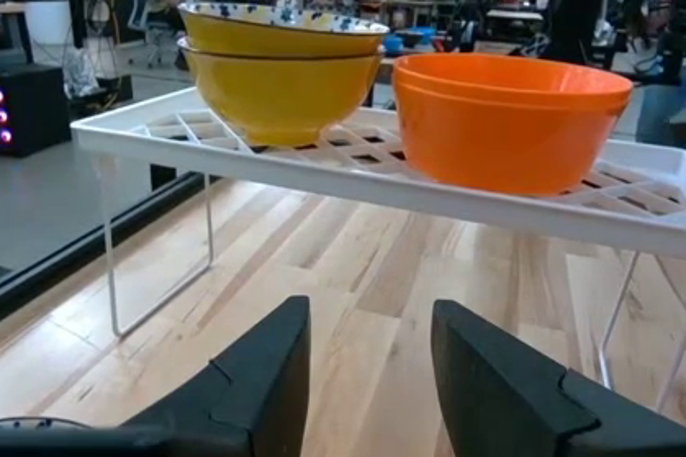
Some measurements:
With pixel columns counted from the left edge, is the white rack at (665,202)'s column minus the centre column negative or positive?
positive
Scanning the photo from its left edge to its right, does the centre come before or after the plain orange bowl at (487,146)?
before
